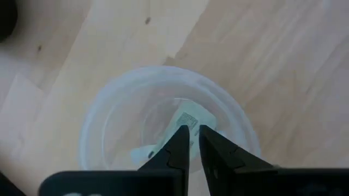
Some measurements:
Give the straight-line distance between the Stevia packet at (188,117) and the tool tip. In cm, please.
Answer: 3.0 cm
